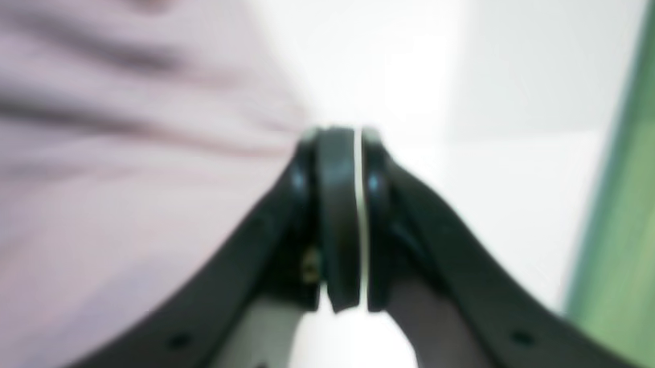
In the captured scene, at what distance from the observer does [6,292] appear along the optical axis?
19.9 cm

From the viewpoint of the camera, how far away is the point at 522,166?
0.253 m

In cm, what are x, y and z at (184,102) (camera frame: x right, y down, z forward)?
(-6.8, -3.9, 21.6)

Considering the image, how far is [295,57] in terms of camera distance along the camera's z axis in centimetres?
22.7

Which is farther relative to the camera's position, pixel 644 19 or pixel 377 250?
pixel 644 19

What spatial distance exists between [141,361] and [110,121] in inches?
7.00

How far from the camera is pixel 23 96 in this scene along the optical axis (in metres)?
0.200

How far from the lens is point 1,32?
199mm

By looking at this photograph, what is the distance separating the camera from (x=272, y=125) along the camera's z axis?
0.735 feet

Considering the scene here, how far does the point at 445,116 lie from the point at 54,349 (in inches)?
8.74

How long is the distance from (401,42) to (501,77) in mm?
64

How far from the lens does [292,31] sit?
0.227 metres

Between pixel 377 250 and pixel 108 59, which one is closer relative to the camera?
pixel 377 250

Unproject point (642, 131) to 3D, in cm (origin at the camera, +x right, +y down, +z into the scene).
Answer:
(20.3, -3.4, 27.0)

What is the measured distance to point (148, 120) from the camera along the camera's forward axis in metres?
0.212

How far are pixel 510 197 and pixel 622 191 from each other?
0.080 metres

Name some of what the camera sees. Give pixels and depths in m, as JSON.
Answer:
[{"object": "t-shirt", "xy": [42, 141], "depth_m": 0.203}]
